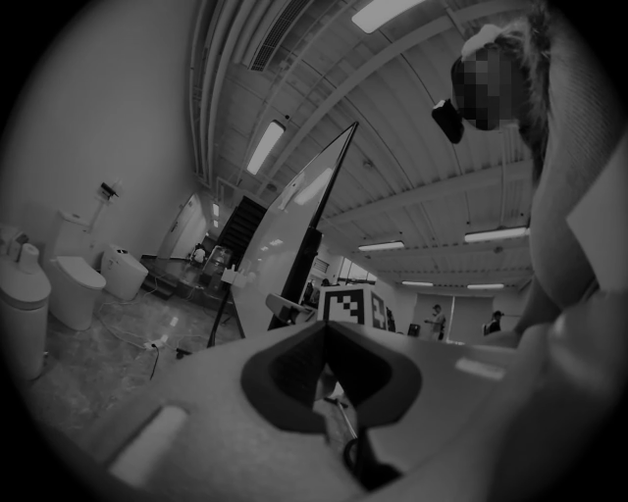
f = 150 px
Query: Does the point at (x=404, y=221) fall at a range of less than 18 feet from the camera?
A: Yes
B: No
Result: A: Yes
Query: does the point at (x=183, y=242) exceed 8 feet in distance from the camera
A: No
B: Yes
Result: B: Yes
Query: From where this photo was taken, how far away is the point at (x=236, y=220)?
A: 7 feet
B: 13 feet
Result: B: 13 feet
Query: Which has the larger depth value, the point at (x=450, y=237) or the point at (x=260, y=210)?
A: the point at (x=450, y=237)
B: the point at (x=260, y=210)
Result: B: the point at (x=260, y=210)
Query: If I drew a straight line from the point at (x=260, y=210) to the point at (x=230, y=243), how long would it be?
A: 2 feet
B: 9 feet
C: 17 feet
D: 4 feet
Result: D: 4 feet
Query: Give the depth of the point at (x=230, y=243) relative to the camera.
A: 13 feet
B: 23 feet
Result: A: 13 feet
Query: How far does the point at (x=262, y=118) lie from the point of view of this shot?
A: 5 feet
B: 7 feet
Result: A: 5 feet
